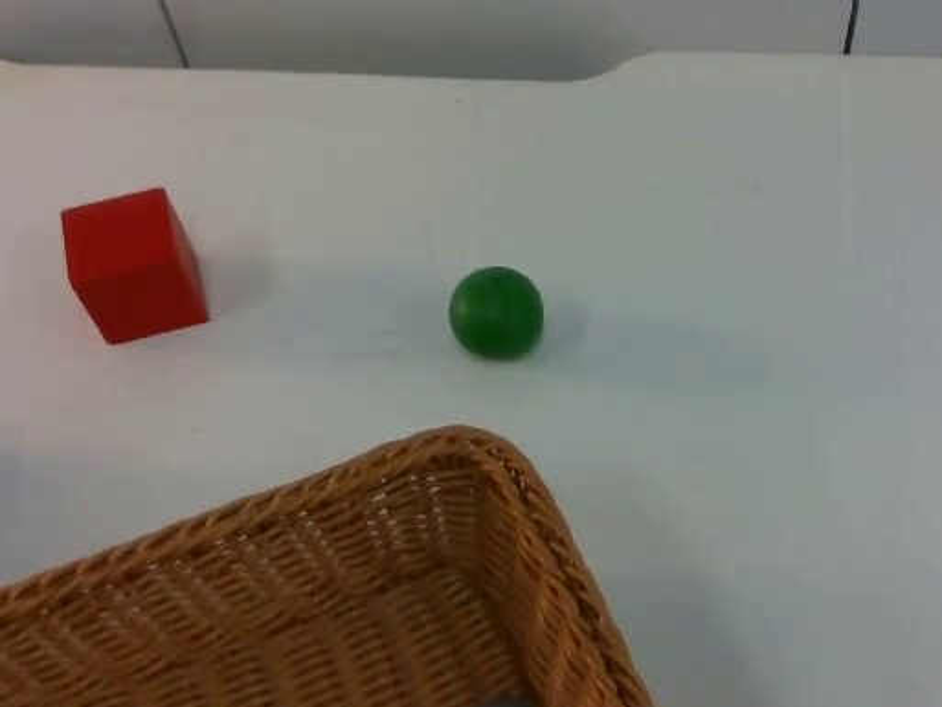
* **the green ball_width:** 2 in
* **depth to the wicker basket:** 16 in
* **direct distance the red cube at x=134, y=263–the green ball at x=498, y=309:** 7 in
